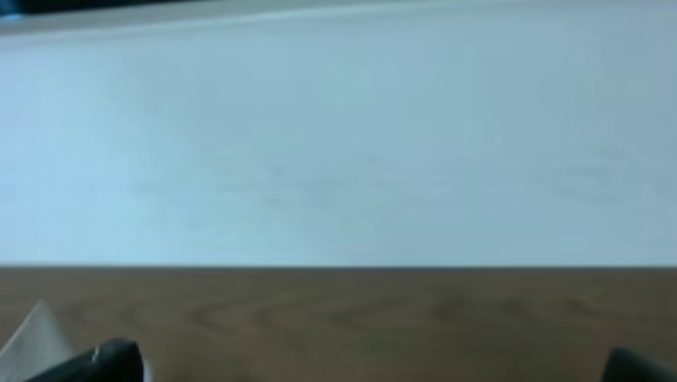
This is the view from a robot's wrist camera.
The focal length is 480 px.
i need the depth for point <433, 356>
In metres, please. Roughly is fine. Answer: The depth is 0.54 m.
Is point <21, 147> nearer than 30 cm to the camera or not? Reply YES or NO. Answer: NO.
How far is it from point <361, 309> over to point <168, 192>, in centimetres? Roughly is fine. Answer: About 32 cm.
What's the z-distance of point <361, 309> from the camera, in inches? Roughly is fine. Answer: Roughly 25 in from the viewpoint.
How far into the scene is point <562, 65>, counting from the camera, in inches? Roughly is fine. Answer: It's roughly 20 in from the lens.
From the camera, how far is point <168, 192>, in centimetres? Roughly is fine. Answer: Close to 69 cm.
